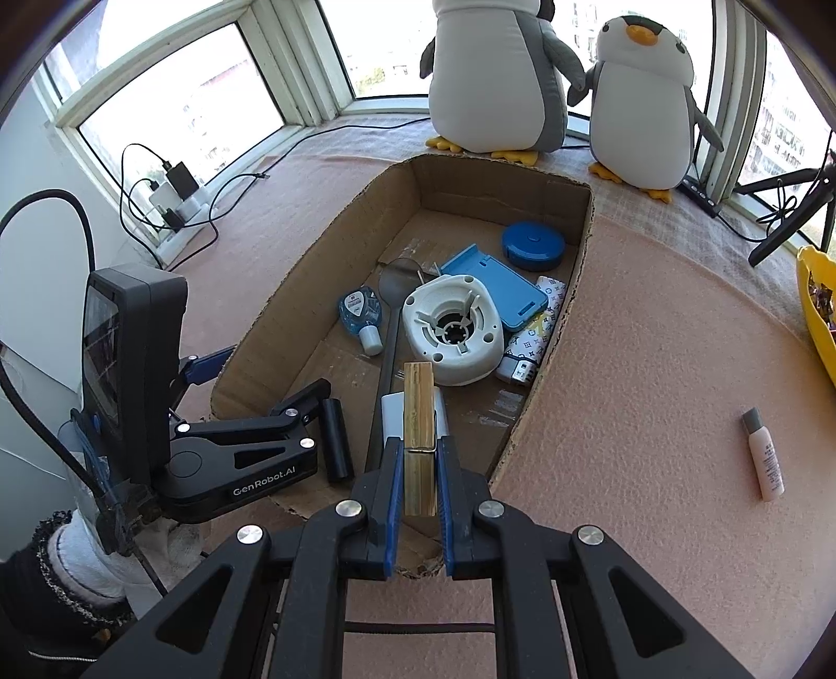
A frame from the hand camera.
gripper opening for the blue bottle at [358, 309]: 2.6 centimeters
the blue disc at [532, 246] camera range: 21.9 centimeters
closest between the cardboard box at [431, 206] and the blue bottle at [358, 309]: The blue bottle
